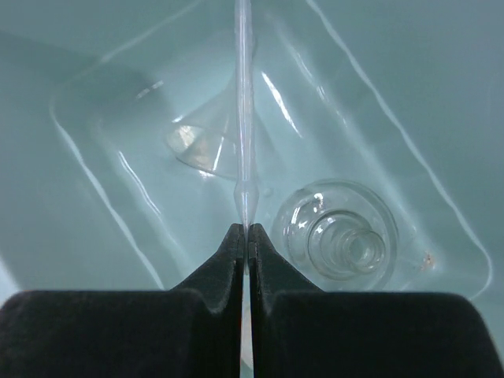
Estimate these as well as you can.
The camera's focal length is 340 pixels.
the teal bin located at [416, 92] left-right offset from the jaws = right by 108 mm
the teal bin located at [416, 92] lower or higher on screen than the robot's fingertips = higher
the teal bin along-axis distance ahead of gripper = 104 mm
